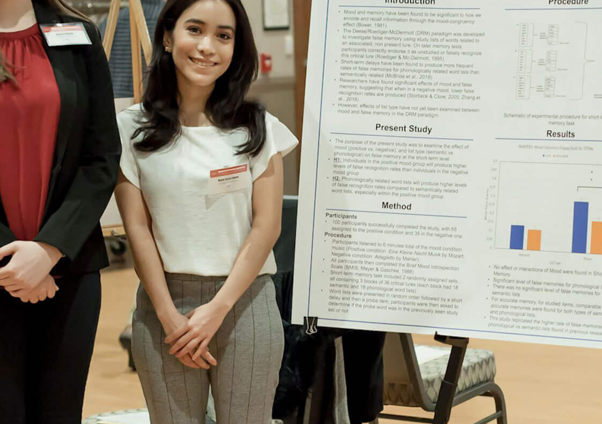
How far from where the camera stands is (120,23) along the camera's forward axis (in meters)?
6.22

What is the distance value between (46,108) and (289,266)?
918mm

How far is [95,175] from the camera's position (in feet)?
9.34

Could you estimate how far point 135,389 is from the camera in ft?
17.8

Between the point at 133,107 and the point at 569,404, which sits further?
the point at 569,404

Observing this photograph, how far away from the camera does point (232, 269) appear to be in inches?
116

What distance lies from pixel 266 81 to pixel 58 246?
8.39 m

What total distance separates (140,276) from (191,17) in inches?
21.3

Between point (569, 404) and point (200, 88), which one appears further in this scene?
point (569, 404)

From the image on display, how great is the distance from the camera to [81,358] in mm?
2865

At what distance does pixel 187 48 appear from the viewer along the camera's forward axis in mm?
2996

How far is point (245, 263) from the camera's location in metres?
2.95

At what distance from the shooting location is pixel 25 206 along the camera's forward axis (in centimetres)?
280

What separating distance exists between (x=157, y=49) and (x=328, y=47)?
1.20 ft

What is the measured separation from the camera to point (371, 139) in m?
2.96

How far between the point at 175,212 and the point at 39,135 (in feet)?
1.08

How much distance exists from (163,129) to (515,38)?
0.74 meters

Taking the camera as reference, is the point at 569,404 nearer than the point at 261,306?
No

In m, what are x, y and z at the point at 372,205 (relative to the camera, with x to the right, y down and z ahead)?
(0.15, -0.01, 2.95)

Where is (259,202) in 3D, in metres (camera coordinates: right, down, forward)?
(-0.09, -0.02, 3.00)

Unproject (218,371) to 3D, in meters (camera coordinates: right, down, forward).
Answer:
(-0.17, 0.33, 2.98)
